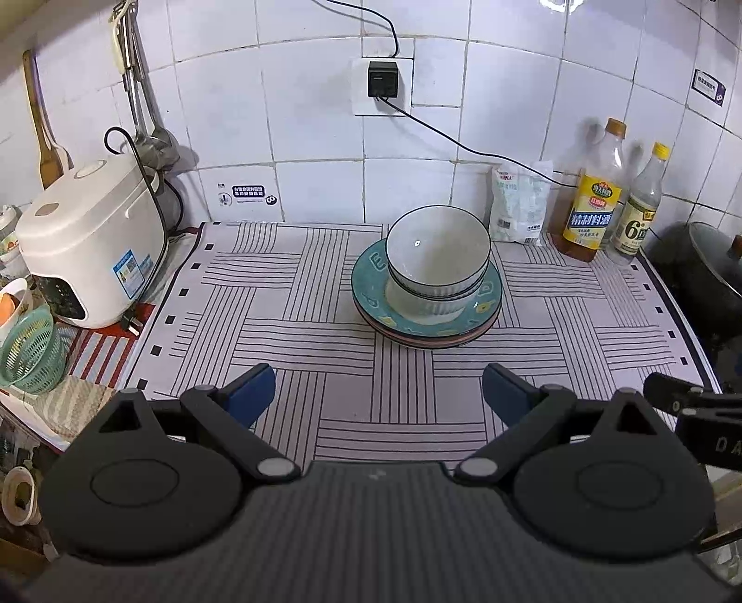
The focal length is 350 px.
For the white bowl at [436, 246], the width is 4.6in.
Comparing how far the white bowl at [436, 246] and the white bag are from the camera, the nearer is the white bowl.
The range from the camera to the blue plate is 18.6in.
